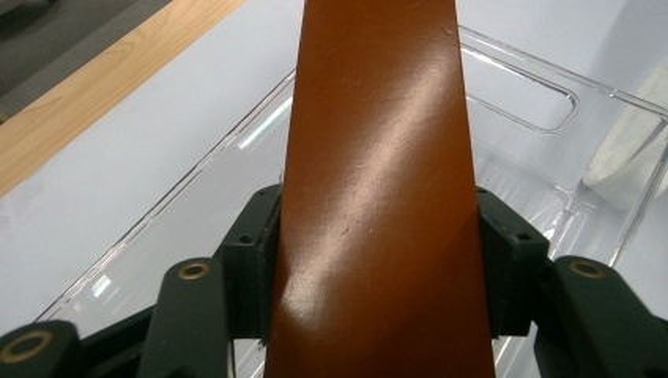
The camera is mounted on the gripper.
How much distance separates the camera from the surface at (230, 246) (cm)? Answer in a sentence.
Its depth is about 7.1 centimeters.

In this picture, how far from the camera is the surface at (638, 279) (cm)? Tell me briefly.
Somewhere near 18.6 centimeters.

What's the 3D distance the surface at (638, 279) to the surface at (429, 199) (cm)? Tell me briefly.
18.1 centimeters

How far does the surface at (429, 199) lie from the point of view of this shot (cm)? Tell me briefly.
Around 8.5 centimeters.

Please tell me whether the surface at (90, 112) or the surface at (90, 178) is farther from the camera. Tell me briefly.
Farther: the surface at (90, 112)

How far away does the surface at (249, 175) sit from the point where this was shot (cm)? Tell me briefly.
About 23.3 centimeters.

Estimate depth: the surface at (640, 123). I need it in cm. Tell me briefly.
Maybe 22.5 centimeters.

